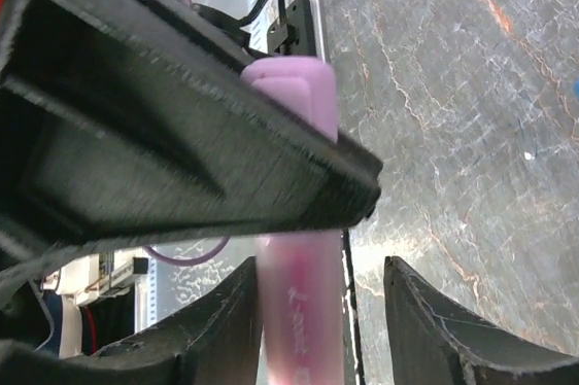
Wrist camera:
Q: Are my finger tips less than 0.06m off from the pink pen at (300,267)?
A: Yes.
